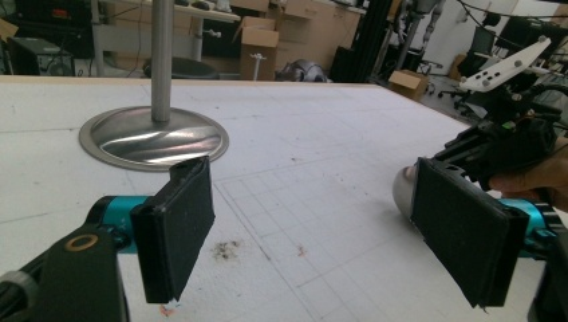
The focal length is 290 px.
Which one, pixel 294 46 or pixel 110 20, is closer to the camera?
pixel 110 20

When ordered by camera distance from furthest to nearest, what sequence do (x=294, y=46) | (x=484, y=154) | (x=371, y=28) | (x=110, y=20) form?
(x=294, y=46), (x=110, y=20), (x=371, y=28), (x=484, y=154)

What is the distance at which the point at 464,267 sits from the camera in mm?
78

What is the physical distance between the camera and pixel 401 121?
55.6 centimetres

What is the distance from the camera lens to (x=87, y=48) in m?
2.251

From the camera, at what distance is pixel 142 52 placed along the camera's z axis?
1.855 meters

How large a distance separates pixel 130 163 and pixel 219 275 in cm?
14.2

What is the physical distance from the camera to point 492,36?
3.402 m

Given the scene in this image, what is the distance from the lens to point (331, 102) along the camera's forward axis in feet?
1.854

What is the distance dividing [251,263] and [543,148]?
258 mm

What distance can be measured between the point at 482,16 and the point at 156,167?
15.146 feet

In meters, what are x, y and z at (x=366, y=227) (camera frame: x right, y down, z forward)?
(0.073, 0.059, 0.259)

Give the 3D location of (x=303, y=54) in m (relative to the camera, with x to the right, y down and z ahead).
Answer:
(0.210, -1.162, 3.172)

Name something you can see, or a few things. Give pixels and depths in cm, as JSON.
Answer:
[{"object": "stand", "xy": [153, 134], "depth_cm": 29.7}]

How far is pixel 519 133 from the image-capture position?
0.252 m

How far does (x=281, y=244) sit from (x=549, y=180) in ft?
0.770

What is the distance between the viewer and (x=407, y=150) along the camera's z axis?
1.425 ft
